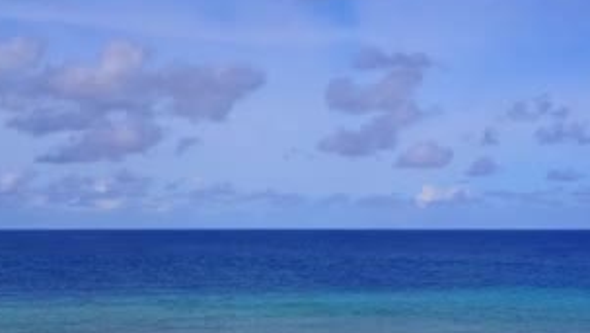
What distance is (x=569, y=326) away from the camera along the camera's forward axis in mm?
52607

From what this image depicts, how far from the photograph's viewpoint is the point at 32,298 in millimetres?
66442

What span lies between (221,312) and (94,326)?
975cm

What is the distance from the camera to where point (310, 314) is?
189ft

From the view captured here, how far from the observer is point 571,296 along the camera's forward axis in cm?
7172

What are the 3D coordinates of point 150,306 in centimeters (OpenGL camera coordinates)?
(-981, -955, -6143)

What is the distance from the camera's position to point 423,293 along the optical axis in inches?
2972

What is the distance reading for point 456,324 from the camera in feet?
174

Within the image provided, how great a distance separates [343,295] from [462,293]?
9.98 m

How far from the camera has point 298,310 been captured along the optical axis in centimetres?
5981

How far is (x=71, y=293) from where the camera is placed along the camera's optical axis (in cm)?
7205

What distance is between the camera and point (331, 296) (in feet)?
233

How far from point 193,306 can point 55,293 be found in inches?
638

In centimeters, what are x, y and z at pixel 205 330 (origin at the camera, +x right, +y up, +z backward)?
(-488, -891, -4921)

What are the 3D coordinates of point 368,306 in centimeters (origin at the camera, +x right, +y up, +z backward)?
(516, -984, -6371)
